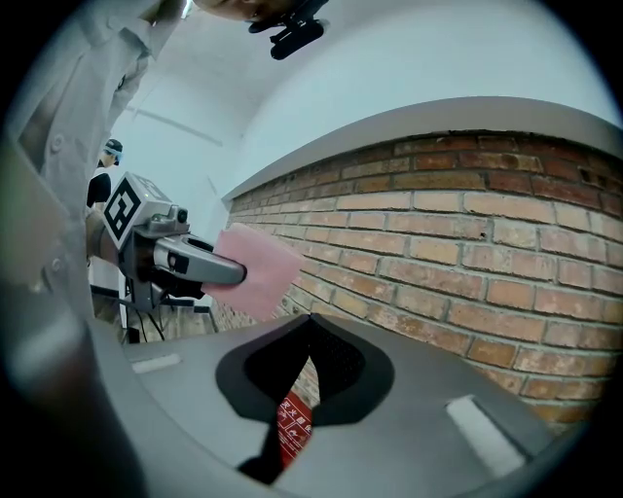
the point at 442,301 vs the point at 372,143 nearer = the point at 442,301
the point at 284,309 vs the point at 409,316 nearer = the point at 409,316
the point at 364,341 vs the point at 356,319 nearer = the point at 364,341
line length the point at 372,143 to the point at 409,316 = 48.2 cm
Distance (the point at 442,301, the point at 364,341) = 30.5 cm
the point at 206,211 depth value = 148.8 cm
